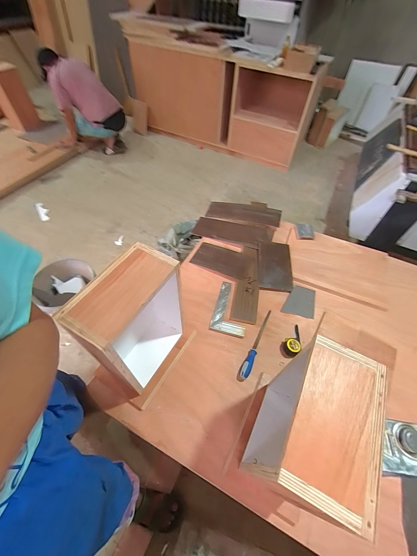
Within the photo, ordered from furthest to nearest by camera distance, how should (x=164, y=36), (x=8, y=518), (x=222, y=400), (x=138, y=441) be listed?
(x=164, y=36) > (x=138, y=441) > (x=222, y=400) > (x=8, y=518)

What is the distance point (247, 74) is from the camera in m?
2.061

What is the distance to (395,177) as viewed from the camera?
123.9cm

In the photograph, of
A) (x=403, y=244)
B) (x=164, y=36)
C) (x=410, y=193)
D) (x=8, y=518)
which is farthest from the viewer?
(x=164, y=36)

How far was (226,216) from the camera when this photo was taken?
1.324 m

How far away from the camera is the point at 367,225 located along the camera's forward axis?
4.848 ft

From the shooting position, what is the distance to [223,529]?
91.2cm

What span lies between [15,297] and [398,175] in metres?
1.634

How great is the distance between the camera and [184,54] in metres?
2.161

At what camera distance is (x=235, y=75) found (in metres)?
2.224

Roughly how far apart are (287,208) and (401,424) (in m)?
1.672

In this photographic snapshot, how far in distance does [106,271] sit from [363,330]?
0.937 meters

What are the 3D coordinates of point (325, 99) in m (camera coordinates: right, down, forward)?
(1.046, -1.592, 2.125)

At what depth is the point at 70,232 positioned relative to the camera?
1.816 m

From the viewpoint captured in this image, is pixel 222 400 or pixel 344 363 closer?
pixel 344 363

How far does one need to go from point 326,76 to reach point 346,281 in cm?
164.2

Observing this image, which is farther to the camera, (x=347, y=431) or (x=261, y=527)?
(x=261, y=527)

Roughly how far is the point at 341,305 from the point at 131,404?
2.896 ft

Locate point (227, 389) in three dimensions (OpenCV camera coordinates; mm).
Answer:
(63, 379, 812)

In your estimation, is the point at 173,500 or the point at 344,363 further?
the point at 173,500

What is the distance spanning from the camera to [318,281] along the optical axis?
3.464 ft

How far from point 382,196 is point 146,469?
176.4 centimetres

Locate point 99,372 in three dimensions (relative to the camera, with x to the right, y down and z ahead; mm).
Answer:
(-367, 319, 799)
